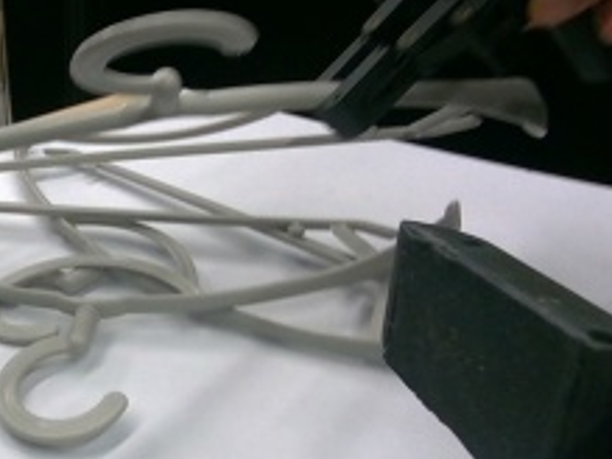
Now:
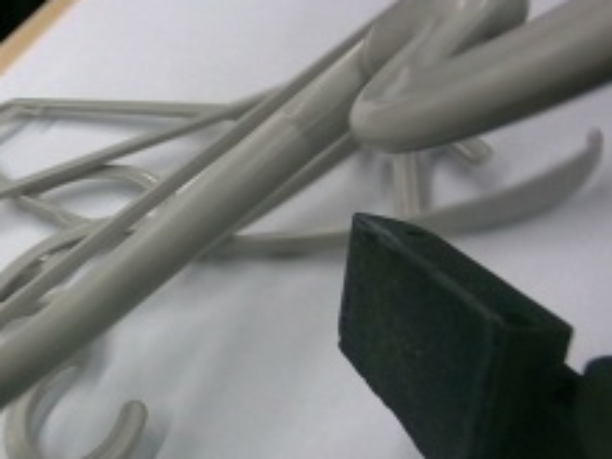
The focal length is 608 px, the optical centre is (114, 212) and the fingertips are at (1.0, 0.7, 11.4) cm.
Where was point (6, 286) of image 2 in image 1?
[27, 278]
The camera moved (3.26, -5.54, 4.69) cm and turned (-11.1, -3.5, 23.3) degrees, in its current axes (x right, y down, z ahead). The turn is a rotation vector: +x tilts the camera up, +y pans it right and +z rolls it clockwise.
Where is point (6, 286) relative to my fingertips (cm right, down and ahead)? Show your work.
Same point in image 1: (27, 278)
Lens distortion: small
With the camera's turn undone = (27, 278) rotated by (11.1, 3.5, -23.3) degrees = (73, 184)
Parallax in y = 184 - 286 = -102 px
Pixels from centre = 184 - 212 = -28 px
Depth = (focal length * move down - pixels from centre * move ahead) / parallax = (608 * (-5.54) - (-28) * 4.69) / (-102) = (-3368.32 - (-131.32)) / (-102) = -3237 / (-102) = 31.7 cm
Right of the camera = (x - centre x) * depth / focal length = (6 - 114) * 31.7 / 608 = -5.6 cm
Down from the camera = (y - centre y) * depth / focal length = (286 - 212) * 31.7 / 608 = 3.9 cm
From the fingertips = (right, down, depth) - fingertips = (-5.6, 3.9, 31.7) - (1.0, 0.7, 11.4) = (-6.6, 3.2, 20.3) cm
Between the fingers? no
